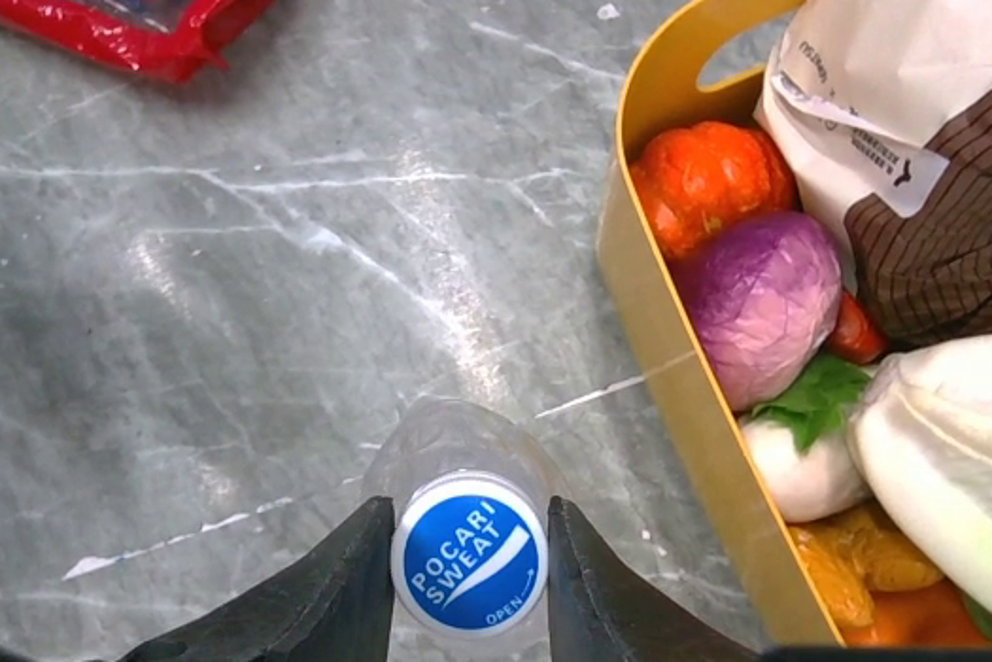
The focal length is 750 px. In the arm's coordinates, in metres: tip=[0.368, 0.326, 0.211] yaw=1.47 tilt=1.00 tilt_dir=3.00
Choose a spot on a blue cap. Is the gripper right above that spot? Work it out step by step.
Blue cap: pixel (467, 557)
Going straight down, the gripper lands at: (469, 517)
Offset right in the picture ≈ 0.000 m
Offset up in the picture ≈ -0.007 m
Picture right, in the arm's axes = (cos(yaw), sin(yaw)) = (cos(1.47), sin(1.47)) = (0.101, 0.995)
Picture up, in the arm's axes = (-sin(yaw), cos(yaw)) = (-0.995, 0.101)
Move = offset right × picture right + offset up × picture up = 0.000 × (0.101, 0.995) + (-0.007) × (-0.995, 0.101) = (0.007, -0.001) m
New position = tip + move = (0.368, 0.326) + (0.007, -0.001) = (0.375, 0.325) m
Distance to move = √(0.007² + (-0.001)²) = 0.007 m
Lined up (within 0.02 m)? 0.007 < 0.02, so yes
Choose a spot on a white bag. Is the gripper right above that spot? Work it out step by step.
White bag: pixel (898, 53)
Going straight down, the gripper lands at: (469, 517)
Offset right in the picture ≈ 0.134 m
Offset up in the picture ≈ 0.143 m
Picture right, in the arm's axes = (cos(yaw), sin(yaw)) = (cos(1.47), sin(1.47)) = (0.101, 0.995)
Picture up, in the arm's axes = (-sin(yaw), cos(yaw)) = (-0.995, 0.101)
Move = offset right × picture right + offset up × picture up = 0.134 × (0.101, 0.995) + 0.143 × (-0.995, 0.101) = (-0.129, 0.148) m
New position = tip + move = (0.368, 0.326) + (-0.129, 0.148) = (0.239, 0.474) m
Distance to move = √((-0.129)² + 0.148²) = 0.196 m
Lined up (within 0.02 m)? 0.196 ≥ 0.02, so no
